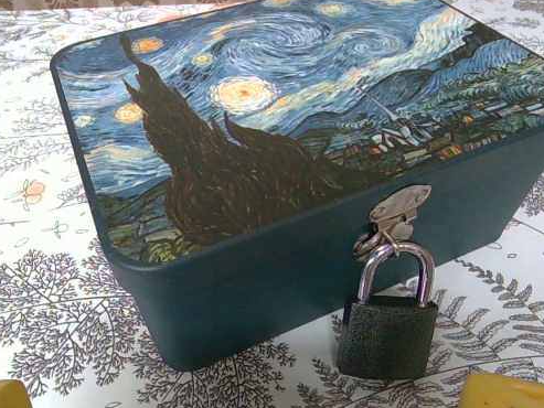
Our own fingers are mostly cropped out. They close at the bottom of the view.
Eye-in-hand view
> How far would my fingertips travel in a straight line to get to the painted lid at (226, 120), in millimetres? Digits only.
90
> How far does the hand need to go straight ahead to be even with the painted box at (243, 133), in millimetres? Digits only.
71
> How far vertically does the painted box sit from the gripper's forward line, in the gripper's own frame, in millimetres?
up: 42
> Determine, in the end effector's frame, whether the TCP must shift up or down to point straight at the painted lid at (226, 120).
up
